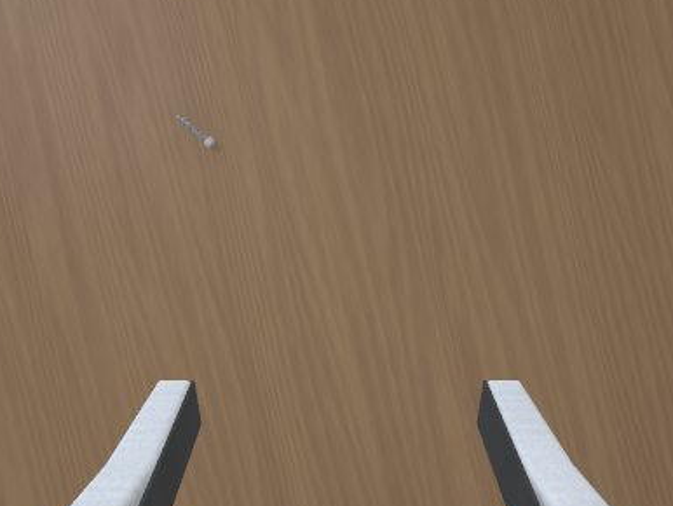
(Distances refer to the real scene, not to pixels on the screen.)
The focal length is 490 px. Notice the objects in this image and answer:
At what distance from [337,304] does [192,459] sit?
13.9cm

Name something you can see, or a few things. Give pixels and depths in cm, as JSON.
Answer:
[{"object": "bolt", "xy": [196, 131], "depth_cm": 31.8}]

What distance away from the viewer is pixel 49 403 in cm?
31.7

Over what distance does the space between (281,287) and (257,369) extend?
56mm

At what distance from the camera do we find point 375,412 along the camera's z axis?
1.033 feet

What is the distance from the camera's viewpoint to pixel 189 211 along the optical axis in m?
0.32

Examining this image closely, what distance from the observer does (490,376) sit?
315mm

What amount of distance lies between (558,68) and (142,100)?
10.52 inches

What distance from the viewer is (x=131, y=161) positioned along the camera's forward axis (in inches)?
12.69

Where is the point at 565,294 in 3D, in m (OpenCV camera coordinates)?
(0.147, 0.027, 0.316)

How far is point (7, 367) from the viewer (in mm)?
318

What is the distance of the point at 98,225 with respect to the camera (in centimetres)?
32.1

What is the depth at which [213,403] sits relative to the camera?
0.32m

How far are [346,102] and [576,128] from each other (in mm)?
148

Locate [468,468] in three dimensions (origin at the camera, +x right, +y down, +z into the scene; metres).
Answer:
(0.085, 0.140, 0.313)
